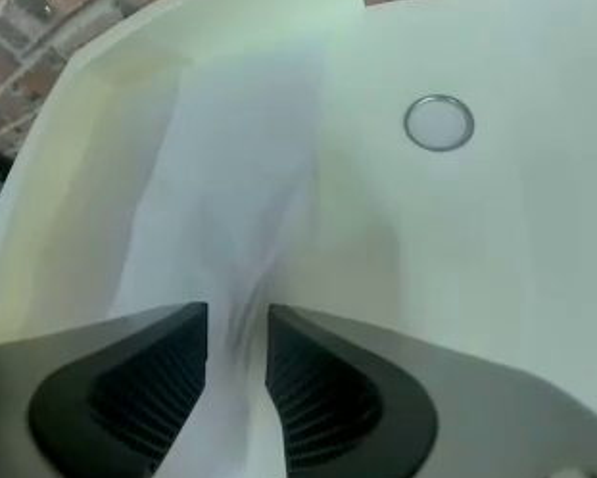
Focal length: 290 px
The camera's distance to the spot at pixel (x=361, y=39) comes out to 14 centimetres.
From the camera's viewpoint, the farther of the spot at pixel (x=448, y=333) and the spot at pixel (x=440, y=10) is the spot at pixel (x=440, y=10).
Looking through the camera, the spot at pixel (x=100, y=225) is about 17 centimetres away.
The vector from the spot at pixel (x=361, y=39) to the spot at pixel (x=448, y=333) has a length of 15 centimetres.
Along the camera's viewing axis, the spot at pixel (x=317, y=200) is 13 centimetres out.
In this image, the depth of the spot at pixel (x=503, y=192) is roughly 10 centimetres.
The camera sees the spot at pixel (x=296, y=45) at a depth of 15 centimetres.
